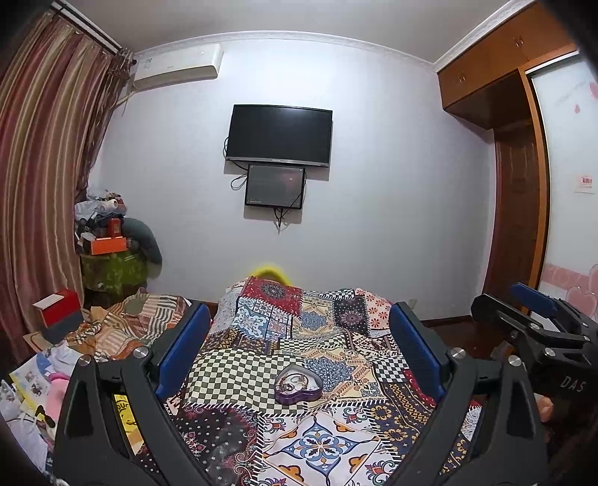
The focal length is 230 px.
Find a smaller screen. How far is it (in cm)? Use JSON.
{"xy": [275, 186], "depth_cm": 152.4}
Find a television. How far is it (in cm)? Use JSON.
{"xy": [280, 135], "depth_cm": 148.3}
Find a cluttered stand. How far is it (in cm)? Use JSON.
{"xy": [112, 269], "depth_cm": 115.0}
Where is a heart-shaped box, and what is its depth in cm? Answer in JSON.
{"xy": [298, 388], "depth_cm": 40.1}
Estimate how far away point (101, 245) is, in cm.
107.6
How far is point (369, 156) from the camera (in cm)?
160.0
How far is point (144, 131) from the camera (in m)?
1.470
